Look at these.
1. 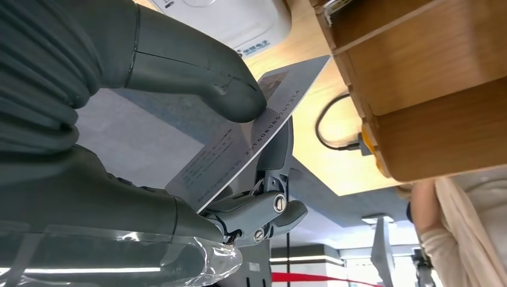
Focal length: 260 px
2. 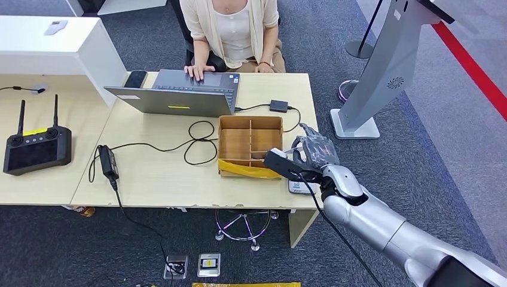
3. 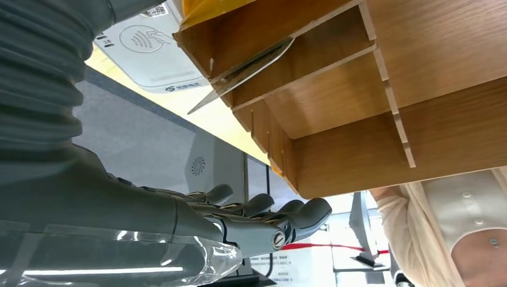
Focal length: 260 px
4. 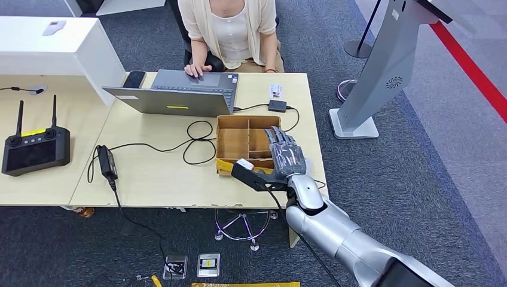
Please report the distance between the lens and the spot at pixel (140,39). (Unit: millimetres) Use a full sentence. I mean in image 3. Looking through the camera, the spot at pixel (140,39) is about 208 millimetres away.
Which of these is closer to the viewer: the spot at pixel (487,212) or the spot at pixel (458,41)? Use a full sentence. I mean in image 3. Looking at the spot at pixel (487,212) and the spot at pixel (458,41), what sits nearer the lens is the spot at pixel (458,41).
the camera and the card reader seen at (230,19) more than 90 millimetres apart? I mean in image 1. Yes.
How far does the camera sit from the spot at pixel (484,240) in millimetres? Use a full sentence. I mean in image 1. Looking through the camera, the spot at pixel (484,240) is about 572 millimetres away.
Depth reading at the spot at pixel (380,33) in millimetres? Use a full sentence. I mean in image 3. Measured from the camera, the spot at pixel (380,33) is 179 millimetres away.
